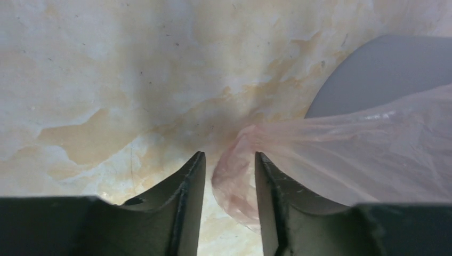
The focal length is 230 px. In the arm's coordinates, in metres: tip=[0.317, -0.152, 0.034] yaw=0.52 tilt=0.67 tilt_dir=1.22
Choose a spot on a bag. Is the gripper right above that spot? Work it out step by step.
Bag: at (341, 152)
Going straight down, the gripper lands at: (217, 146)
Gap right in the picture ≈ 0.071 m
Gap up in the picture ≈ -0.001 m
Picture right, in the arm's axes = (cos(yaw), sin(yaw)) = (cos(0.52), sin(0.52)) = (0.868, 0.497)
Picture up, in the arm's axes = (-sin(yaw), cos(yaw)) = (-0.497, 0.868)
Move = gap right · picture right + gap up · picture up = 0.071 · (0.868, 0.497) + (-0.001) · (-0.497, 0.868) = (0.062, 0.034) m
New position = tip + move = (0.317, -0.152) + (0.062, 0.034) = (0.379, -0.118) m
Length of the move = √(0.062² + 0.034²) = 0.071 m
Lined up (within 0.02 m)? 0.071 ≥ 0.02, so no
